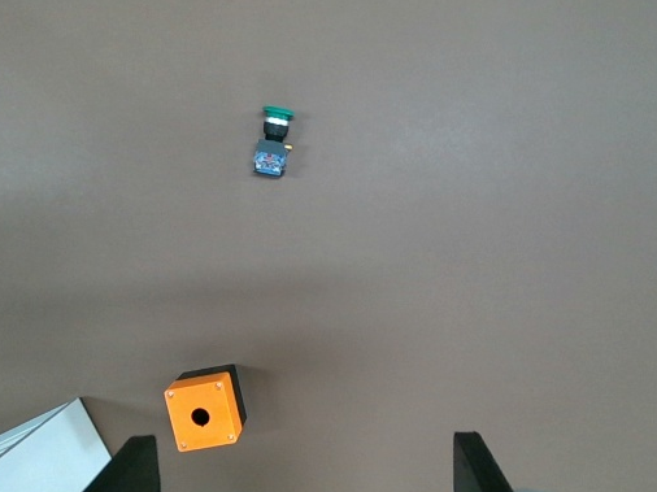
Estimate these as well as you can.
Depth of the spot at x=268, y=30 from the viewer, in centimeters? Roughly 59.9 cm.
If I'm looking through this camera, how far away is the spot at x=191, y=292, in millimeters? Close to 635 mm.
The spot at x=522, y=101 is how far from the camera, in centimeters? Estimated at 59.1 cm.
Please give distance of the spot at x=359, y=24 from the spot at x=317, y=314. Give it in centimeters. Best guess: 35.2 cm.
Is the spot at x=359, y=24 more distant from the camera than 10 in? Yes
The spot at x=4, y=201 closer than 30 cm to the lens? No
